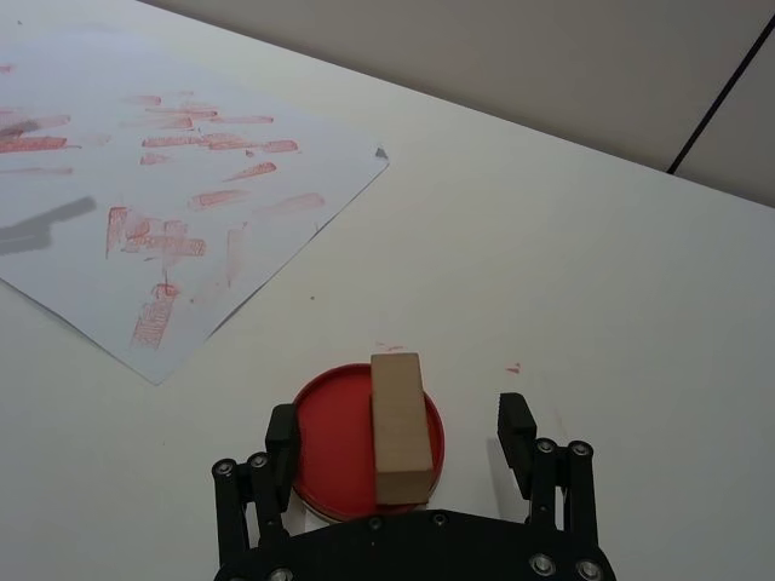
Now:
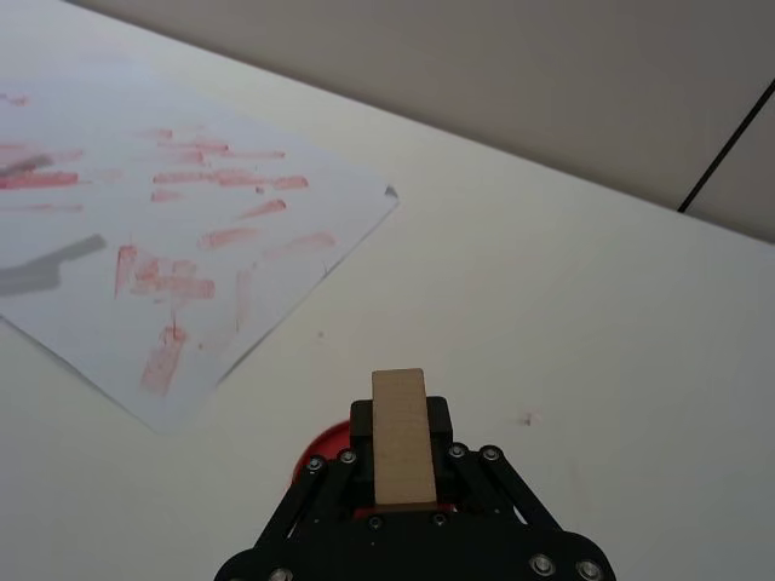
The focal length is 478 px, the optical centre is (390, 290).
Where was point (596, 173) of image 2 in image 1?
[586, 136]
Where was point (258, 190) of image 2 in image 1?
[248, 153]
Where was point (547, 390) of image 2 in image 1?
[535, 340]
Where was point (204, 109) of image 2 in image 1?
[192, 76]
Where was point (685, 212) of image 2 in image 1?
[675, 173]
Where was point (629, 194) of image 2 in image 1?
[618, 157]
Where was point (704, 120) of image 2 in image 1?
[692, 78]
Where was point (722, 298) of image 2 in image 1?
[709, 254]
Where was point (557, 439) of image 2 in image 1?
[545, 386]
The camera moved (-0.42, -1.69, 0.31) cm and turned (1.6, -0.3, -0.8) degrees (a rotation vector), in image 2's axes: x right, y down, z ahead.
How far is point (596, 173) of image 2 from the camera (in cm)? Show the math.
Same point in image 1: (586, 136)
Lens distortion: small
Without the rotation = (586, 136) rotated by (-1.6, 0.3, 0.8) degrees = (589, 153)
Disparity in y = 153 − 173 = -20 px
Pixels from centre = 153 − 290 = -137 px
Depth = (focal length × move down − pixels from centre × move ahead) ÷ disparity = (478 × (-1.69) − (-137) × 0.31) ÷ (-20) = (-807.82 − (-42.47)) ÷ (-20) = -765.35 ÷ (-20) = 38.3 cm
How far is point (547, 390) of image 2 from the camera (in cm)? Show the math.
Same point in image 1: (535, 340)
Lens distortion: small
Without the rotation = (535, 340) rotated by (-1.6, 0.3, 0.8) degrees = (537, 356)
Disparity in y = 356 − 390 = -34 px
Pixels from centre = 356 − 290 = 66 px
Depth = (focal length × move down − pixels from centre × move ahead) ÷ disparity = (478 × (-1.69) − 66 × 0.31) ÷ (-34) = (-807.82 − 20.46) ÷ (-34) = -828.28 ÷ (-34) = 24.4 cm
